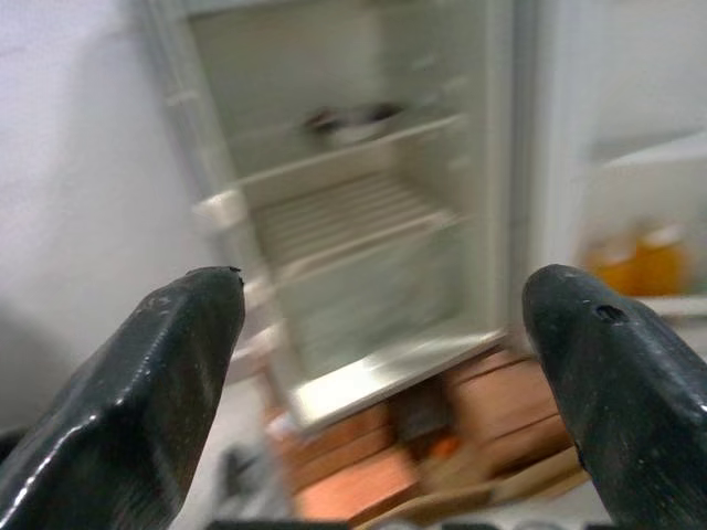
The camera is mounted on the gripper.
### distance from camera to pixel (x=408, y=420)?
93.9cm

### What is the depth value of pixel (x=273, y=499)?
83.0cm

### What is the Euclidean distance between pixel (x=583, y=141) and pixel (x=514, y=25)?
16.6cm

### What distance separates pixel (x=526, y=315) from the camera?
10.1cm

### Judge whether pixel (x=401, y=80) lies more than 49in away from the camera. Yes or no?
no

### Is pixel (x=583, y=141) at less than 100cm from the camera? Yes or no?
yes

